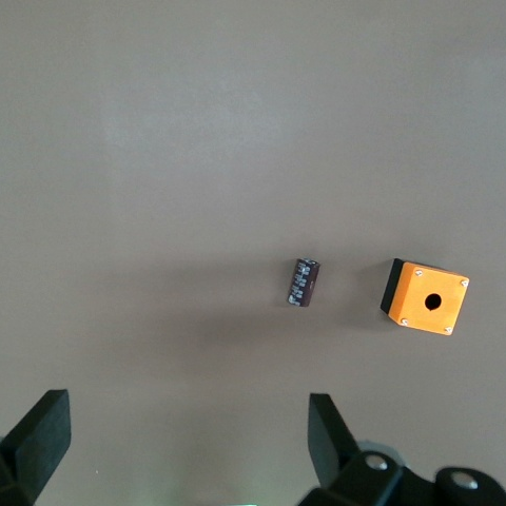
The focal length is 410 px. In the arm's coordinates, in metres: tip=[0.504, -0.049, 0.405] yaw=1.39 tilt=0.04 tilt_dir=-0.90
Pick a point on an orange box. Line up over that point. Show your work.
Orange box: pixel (426, 297)
Spot straight below the gripper: (217, 253)
Gap right in the picture ≈ 0.263 m
Gap up in the picture ≈ -0.050 m
Picture right, in the arm's axes = (cos(yaw), sin(yaw)) = (cos(1.39), sin(1.39)) = (0.180, 0.984)
Picture up, in the arm's axes = (-sin(yaw), cos(yaw)) = (-0.984, 0.180)
Move = gap right × picture right + gap up × picture up = 0.263 × (0.180, 0.984) + (-0.050) × (-0.984, 0.180) = (0.097, 0.250) m
Goal = tip + move = (0.504, -0.049) + (0.097, 0.250) = (0.601, 0.201) m
Distance to move = √(0.097² + 0.250²) = 0.268 m
Lined up already (within 0.02 m)? 0.268 ≥ 0.02, so no
